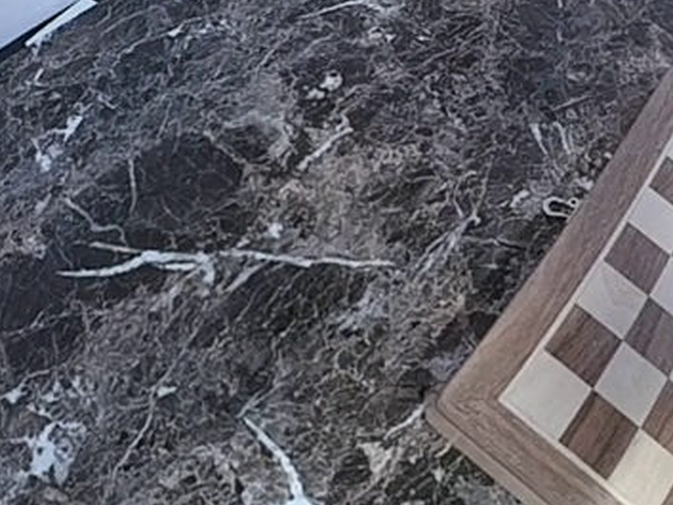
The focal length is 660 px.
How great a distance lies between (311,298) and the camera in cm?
32.1

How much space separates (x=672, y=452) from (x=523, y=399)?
0.079 metres

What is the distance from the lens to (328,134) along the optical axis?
14.56 inches

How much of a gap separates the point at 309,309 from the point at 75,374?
11.8cm

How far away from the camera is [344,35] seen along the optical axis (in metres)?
0.409

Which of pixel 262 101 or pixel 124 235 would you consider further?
pixel 262 101

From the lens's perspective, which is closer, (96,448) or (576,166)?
(96,448)

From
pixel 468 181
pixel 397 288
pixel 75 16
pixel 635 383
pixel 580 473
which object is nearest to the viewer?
pixel 580 473

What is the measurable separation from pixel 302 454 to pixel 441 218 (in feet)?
0.472

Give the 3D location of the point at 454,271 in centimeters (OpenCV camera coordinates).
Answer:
(6.1, 1.0, 33.3)

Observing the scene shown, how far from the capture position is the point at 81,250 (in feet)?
1.063

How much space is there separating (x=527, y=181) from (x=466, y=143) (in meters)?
0.042

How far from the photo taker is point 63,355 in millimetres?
296

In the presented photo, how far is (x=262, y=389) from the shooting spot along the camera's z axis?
0.297 metres

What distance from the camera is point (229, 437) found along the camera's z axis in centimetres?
28.5

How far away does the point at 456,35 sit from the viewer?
0.416 metres

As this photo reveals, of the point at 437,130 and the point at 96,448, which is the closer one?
the point at 96,448

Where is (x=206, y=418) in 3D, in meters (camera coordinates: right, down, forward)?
(-0.058, 0.076, 0.289)

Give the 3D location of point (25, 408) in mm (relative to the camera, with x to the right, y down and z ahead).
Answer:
(-147, 76, 282)

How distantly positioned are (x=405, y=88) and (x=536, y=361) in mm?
187

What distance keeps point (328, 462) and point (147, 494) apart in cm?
8.2

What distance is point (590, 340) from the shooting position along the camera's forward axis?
29.2 cm

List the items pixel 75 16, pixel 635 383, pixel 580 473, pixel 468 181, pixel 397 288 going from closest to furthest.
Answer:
pixel 580 473 → pixel 635 383 → pixel 397 288 → pixel 468 181 → pixel 75 16
